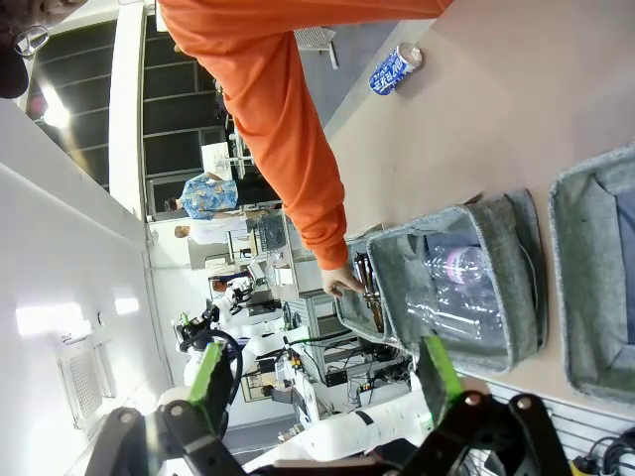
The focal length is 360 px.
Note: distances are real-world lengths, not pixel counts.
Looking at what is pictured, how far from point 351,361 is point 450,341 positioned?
2208 mm

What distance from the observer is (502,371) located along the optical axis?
0.374 meters

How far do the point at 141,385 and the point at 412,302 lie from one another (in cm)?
459.9

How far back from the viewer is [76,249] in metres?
2.953

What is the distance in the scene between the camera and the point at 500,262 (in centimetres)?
36.7

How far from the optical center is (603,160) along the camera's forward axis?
21.9cm

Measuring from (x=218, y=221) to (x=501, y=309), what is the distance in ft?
14.787

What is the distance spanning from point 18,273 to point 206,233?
3.426 meters

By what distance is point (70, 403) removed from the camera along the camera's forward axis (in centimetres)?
214.4

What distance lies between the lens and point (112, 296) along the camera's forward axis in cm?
377.9

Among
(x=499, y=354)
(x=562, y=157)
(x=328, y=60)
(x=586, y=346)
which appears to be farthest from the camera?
(x=328, y=60)

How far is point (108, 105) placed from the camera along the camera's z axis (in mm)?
5481

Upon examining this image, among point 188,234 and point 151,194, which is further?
point 151,194

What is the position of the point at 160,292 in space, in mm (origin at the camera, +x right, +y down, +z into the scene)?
(-2819, 849, 5948)

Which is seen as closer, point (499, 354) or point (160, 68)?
point (499, 354)

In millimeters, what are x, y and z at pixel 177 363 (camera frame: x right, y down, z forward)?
(-2533, 2146, 5868)

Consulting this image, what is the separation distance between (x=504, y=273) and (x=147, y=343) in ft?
18.211

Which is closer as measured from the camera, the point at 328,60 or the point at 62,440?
the point at 62,440

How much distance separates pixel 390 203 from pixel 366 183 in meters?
0.121

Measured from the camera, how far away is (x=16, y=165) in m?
1.816

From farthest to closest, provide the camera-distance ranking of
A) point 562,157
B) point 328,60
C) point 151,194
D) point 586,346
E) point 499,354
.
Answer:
point 151,194 > point 328,60 > point 499,354 > point 562,157 > point 586,346

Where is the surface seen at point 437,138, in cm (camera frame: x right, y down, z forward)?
(20.4, -18.1, 56.6)

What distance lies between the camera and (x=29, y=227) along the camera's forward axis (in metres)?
2.055
